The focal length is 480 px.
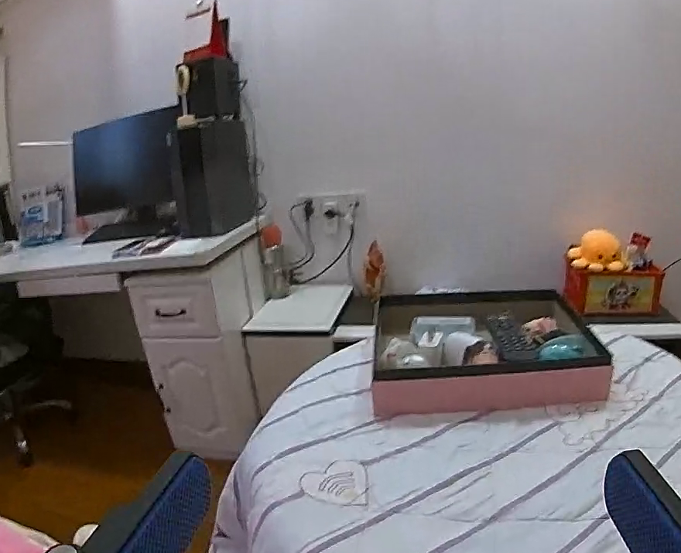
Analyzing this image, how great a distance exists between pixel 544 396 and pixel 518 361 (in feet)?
0.183

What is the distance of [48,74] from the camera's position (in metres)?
1.818

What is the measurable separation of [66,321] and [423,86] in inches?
79.52

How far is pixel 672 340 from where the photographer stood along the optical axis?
124.5cm

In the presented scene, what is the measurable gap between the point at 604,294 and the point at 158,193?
5.338ft

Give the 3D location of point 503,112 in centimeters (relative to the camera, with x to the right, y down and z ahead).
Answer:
(54.6, -58.0, 151.7)

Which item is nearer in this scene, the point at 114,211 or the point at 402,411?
the point at 402,411

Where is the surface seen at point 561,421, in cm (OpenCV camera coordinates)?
(23.6, 15.5, 45.7)

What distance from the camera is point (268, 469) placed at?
1.436 ft

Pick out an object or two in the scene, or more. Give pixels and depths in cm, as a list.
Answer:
- round counter (477, 543): 31.8 cm
- pink tray (491, 392): 49.2 cm
- black remote (510, 336): 57.7 cm

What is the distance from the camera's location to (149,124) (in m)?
1.617

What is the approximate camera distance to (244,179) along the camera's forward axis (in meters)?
1.640

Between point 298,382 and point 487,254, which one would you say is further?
point 487,254

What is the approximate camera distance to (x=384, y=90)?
1.575m

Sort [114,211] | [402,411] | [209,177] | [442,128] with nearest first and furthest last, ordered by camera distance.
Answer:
[402,411]
[209,177]
[442,128]
[114,211]

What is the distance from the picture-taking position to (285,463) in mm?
441

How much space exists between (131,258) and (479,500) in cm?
125.4

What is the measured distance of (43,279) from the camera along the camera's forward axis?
1439mm
